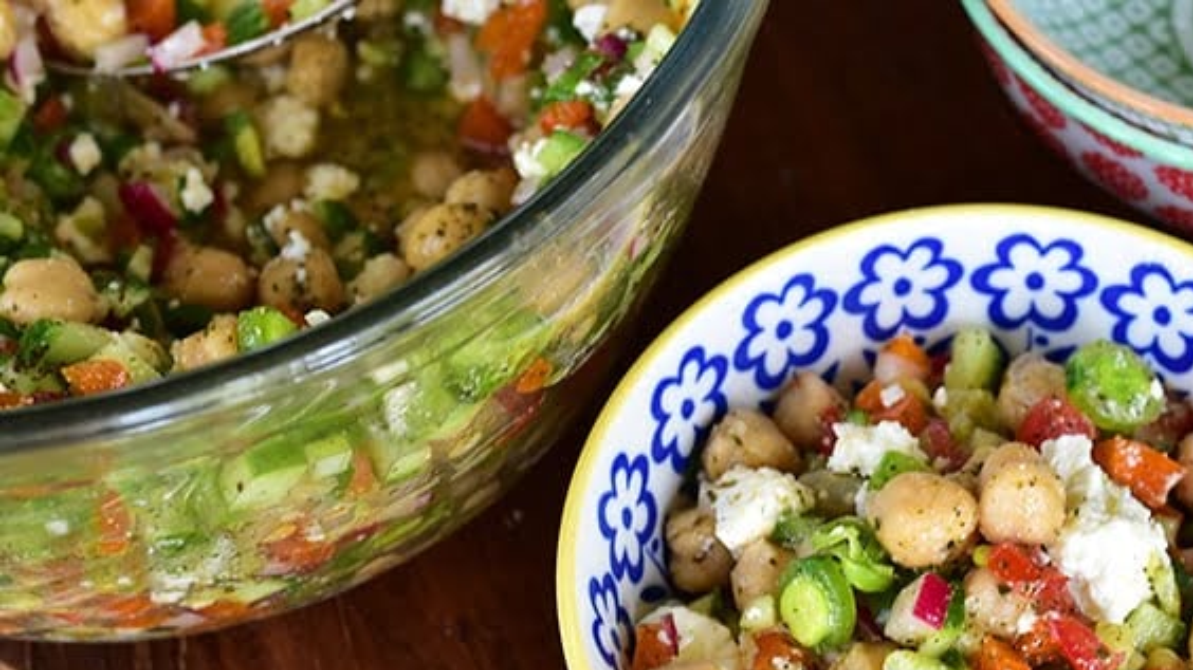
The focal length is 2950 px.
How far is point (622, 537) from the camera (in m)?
0.393
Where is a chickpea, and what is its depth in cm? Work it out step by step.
Location: (921, 518)
Endpoints: (864, 510), (974, 525)
Size in the image = √((974 - 864)² + (525 - 510)²) = 111 px
True size ≈ 1.4 cm
Distance from the camera = focal length · true size / size in the image = 2950 · 1.4 / 111 = 37.2 cm
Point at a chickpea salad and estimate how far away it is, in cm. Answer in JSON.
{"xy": [997, 645], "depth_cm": 37.5}
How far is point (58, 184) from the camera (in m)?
0.439
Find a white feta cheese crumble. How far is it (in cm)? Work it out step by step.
Location: (1103, 535)
Endpoints: (1069, 436), (1128, 613)
Size in the image = √((1128 - 1069)² + (613 - 436)²) = 187 px
True size ≈ 2.4 cm
Distance from the camera = focal length · true size / size in the image = 2950 · 2.4 / 187 = 37.9 cm
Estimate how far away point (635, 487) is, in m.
0.397
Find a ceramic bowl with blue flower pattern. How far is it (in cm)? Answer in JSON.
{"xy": [1026, 313], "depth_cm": 41.6}
